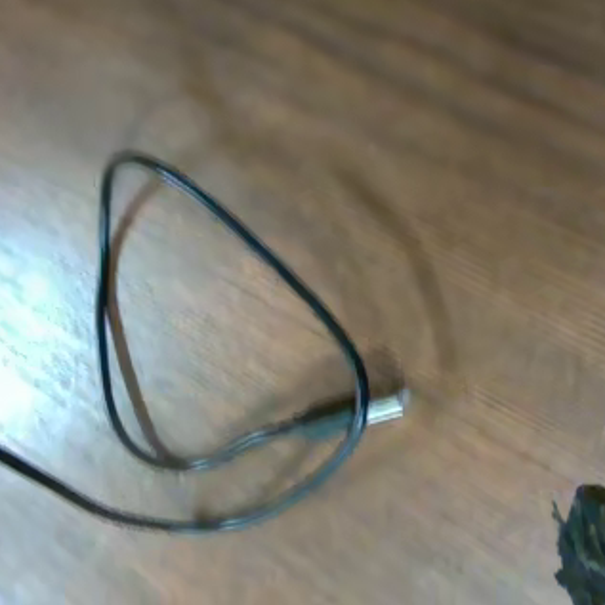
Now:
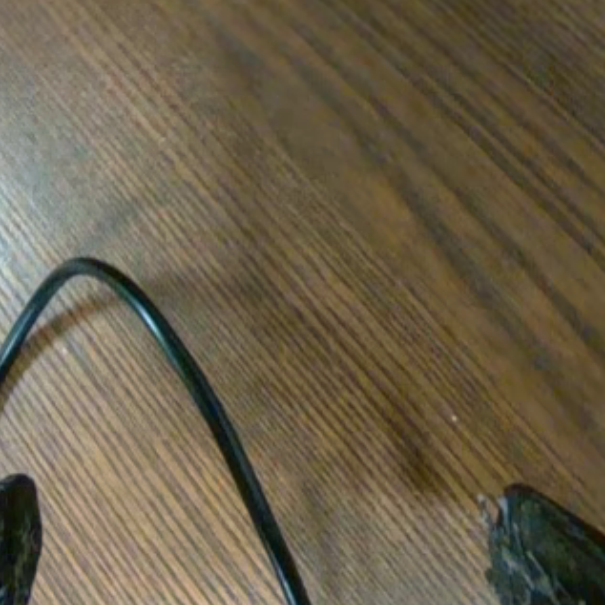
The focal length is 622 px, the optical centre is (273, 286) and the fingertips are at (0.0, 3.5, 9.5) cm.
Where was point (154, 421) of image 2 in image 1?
[204, 249]
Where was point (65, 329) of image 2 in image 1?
[132, 221]
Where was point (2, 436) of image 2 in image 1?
[122, 301]
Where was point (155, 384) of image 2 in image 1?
[196, 227]
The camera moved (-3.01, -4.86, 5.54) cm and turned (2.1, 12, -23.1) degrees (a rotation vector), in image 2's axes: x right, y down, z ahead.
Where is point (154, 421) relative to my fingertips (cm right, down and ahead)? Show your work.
In image 1: (204, 249)
Lens distortion: small
Corrected for the turn = (204, 249) rotated by (-2.1, -12, 23.1) degrees = (88, 218)
Disparity in y = 218 - 421 = -203 px
Pixels from centre = 218 - 286 = -68 px
Depth = (focal length * move down - pixels from centre * move ahead) / disparity = (622 * (-4.86) - (-68) * 5.54) / (-203) = (-3022.92 - (-376.72)) / (-203) = -2646.2 / (-203) = 13.0 cm
Right of the camera = (x - centre x) * depth / focal length = (154 - 273) * 13.0 / 622 = -2.5 cm
Down from the camera = (y - centre y) * depth / focal length = (421 - 286) * 13.0 / 622 = 2.8 cm
Offset = (right, down, depth) - fingertips = (-2.5, 2.8, 13.0) - (0.0, 3.5, 9.5) = (-2.5, -0.7, 3.5) cm
Between the fingers? no
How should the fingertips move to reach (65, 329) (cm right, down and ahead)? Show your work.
In image 1: (132, 221)
Lens distortion: small
Corrected for the turn = (132, 221) rotated by (-2.1, -12, 23.1) degrees = (27, 160)
Disparity in y = 160 - 329 = -169 px
Pixels from centre = 160 - 286 = -126 px
Depth = (focal length * move down - pixels from centre * move ahead) / disparity = (622 * (-4.86) - (-126) * 5.54) / (-169) = (-3022.92 - (-698.04)) / (-169) = -2324.88 / (-169) = 13.8 cm
Right of the camera = (x - centre x) * depth / focal length = (65 - 273) * 13.8 / 622 = -4.6 cm
Down from the camera = (y - centre y) * depth / focal length = (329 - 286) * 13.8 / 622 = 1.0 cm
Offset = (right, down, depth) - fingertips = (-4.6, 1.0, 13.8) - (0.0, 3.5, 9.5) = (-4.6, -2.5, 4.3) cm
Between the fingers? no
